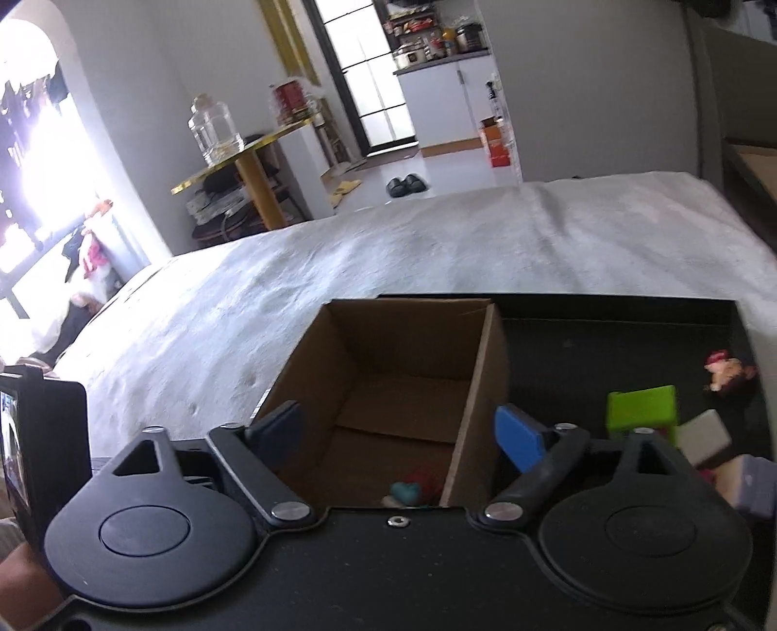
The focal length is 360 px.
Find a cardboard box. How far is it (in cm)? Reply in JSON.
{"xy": [397, 384], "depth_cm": 32.6}
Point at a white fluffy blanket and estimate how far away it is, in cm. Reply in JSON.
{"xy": [187, 349], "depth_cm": 53.7}
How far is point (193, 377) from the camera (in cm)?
46.7
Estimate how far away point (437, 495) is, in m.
0.23
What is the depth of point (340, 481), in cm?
26.4
